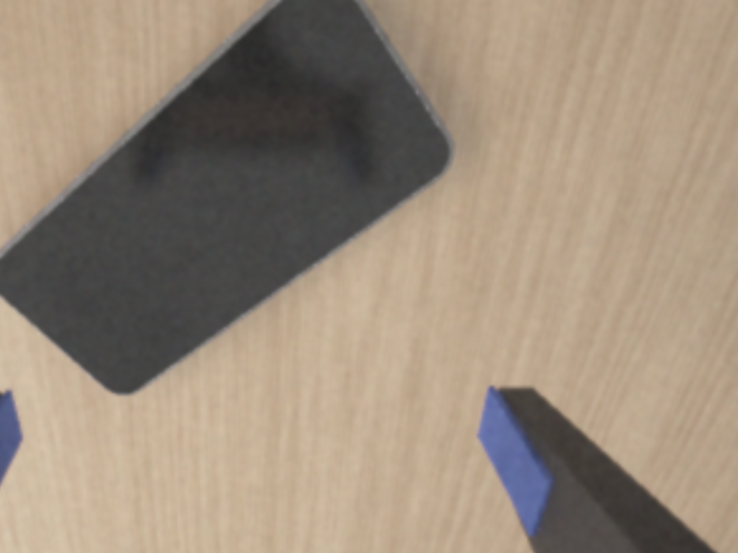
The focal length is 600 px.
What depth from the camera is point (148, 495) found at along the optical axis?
9.43 inches

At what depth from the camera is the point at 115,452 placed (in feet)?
0.744

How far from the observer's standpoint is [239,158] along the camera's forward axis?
17.8 cm

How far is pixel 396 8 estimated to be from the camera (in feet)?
0.581

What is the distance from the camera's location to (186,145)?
17.3cm

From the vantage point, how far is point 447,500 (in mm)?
265

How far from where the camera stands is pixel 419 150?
7.37 inches
